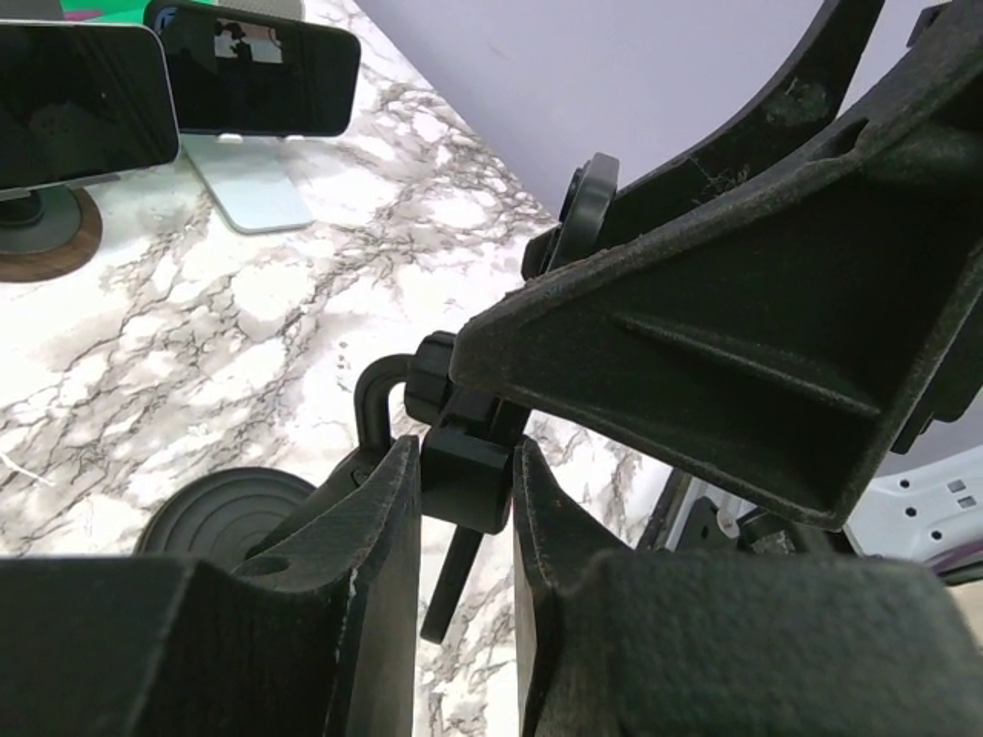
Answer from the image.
How far forward of the tool tip is the round-based phone stand at (49, 226), along the tool axis in cm?
Answer: Around 20.0 cm
Tell me the sideways distance I'd have to cover to line up with the round-based phone stand at (49, 226). Answer in cm.
Answer: 24.6 cm to the left
